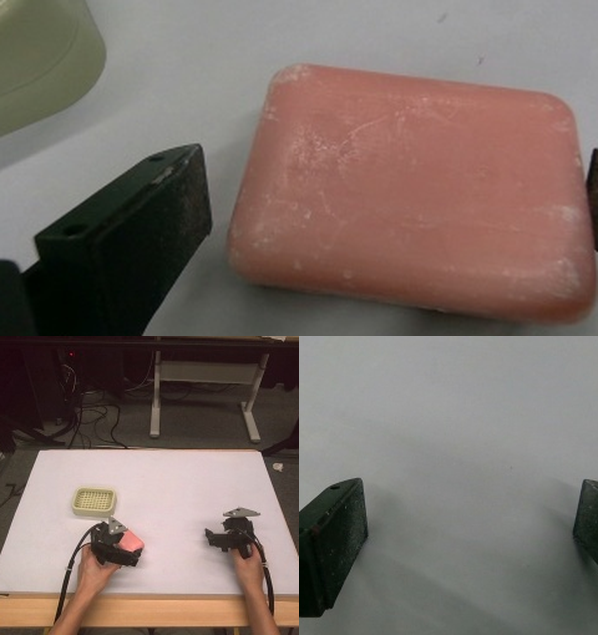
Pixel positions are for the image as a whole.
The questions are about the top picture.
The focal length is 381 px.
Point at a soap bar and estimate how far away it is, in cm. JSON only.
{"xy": [411, 193], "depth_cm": 7.8}
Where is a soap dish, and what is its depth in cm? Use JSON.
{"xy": [27, 39], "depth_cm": 10.1}
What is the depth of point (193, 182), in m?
0.082
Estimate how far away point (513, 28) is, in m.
0.137
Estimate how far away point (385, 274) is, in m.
0.072
